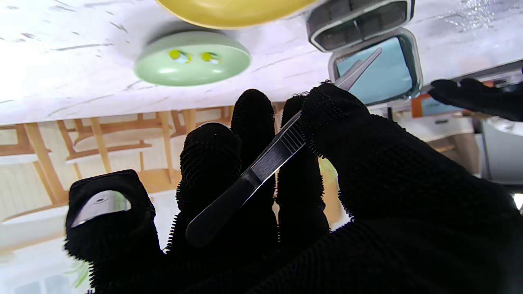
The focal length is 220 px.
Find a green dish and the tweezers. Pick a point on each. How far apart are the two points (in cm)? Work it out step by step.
Green dish: at (193, 58), depth: about 20.2 cm
Tweezers: at (204, 227), depth: about 8.9 cm
Difference across the image: about 11.7 cm
Depth difference = 20.2 - 8.9 = 11.3 cm
Total distance = sqrt(difference across the image^2 + depth difference^2) = sqrt(11.7^2 + 11.3^2) = 16.3 cm
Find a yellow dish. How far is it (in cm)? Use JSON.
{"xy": [224, 14], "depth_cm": 13.0}
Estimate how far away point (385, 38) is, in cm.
20.0
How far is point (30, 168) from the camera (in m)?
0.408
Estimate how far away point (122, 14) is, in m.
0.138
